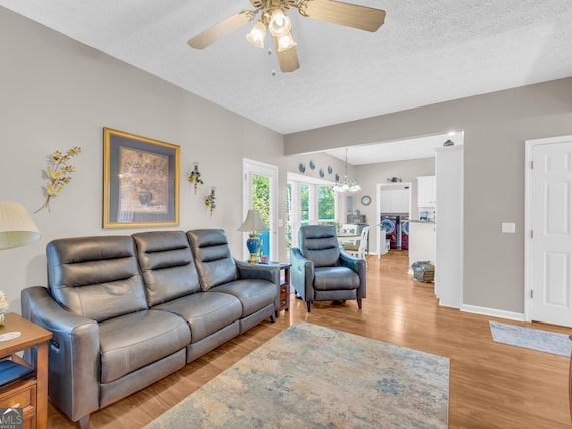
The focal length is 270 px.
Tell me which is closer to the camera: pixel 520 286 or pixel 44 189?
pixel 44 189

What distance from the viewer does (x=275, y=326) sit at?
9.87 feet

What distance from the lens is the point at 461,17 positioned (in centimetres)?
203

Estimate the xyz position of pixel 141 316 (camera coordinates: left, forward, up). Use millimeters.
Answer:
(1078, 2005, -761)

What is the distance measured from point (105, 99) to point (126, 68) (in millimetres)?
407

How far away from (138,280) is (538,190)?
13.8 ft

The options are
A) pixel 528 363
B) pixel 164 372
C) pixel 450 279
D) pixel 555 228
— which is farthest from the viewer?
pixel 450 279

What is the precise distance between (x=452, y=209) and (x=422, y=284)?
5.55 ft

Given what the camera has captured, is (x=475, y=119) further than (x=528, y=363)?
Yes

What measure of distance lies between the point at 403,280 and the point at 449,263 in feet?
4.70

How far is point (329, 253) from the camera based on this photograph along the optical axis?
3942 millimetres

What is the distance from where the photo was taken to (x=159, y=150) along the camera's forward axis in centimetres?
288

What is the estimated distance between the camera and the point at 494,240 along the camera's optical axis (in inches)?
131

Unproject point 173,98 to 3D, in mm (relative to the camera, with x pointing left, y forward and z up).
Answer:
(1276, 3057, 1307)

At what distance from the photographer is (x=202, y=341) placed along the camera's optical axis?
7.11 feet

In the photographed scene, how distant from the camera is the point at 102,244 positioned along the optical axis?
7.07ft

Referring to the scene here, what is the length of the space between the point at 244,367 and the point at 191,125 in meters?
2.67

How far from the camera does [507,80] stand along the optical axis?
118 inches

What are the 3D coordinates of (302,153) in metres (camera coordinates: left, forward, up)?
(-0.28, 4.92, 1.10)

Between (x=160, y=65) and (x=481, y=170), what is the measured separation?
3.80 m

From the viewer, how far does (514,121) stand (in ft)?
10.5

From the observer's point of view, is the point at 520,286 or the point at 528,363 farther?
the point at 520,286

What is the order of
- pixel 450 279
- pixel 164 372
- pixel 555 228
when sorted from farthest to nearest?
pixel 450 279 > pixel 555 228 > pixel 164 372
